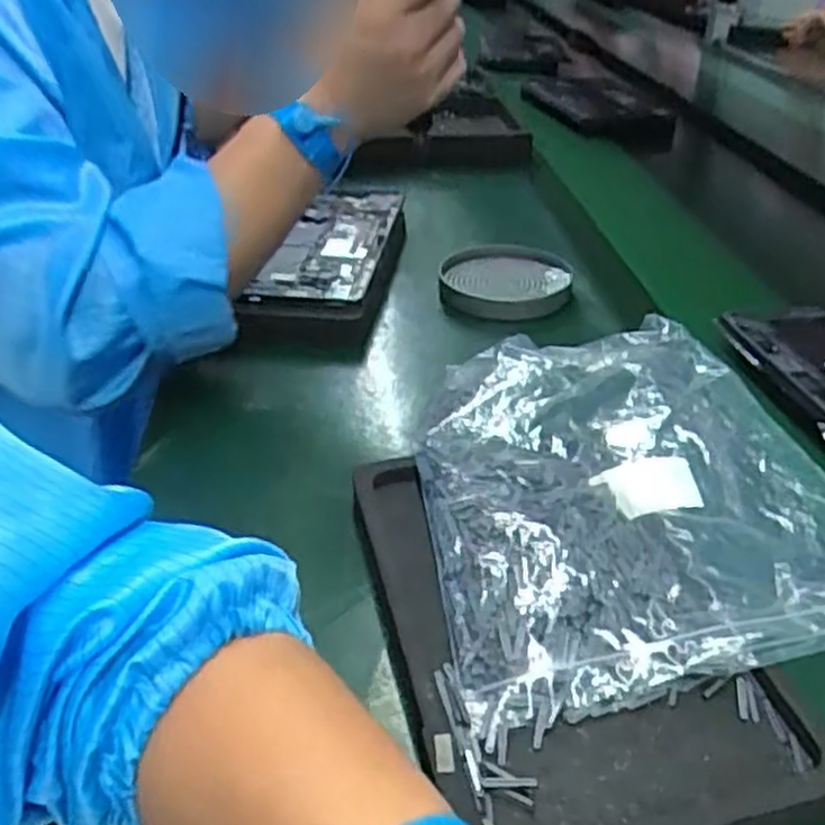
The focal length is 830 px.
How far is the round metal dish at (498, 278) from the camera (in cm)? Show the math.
Opposite edges: (438, 282), (573, 282)
Physical span ≈ 11.7 cm
Span in the image = 573 - 438 = 135 px
Distance = focal length · physical span / span in the image = 830 · 11.7 / 135 = 71.9 cm
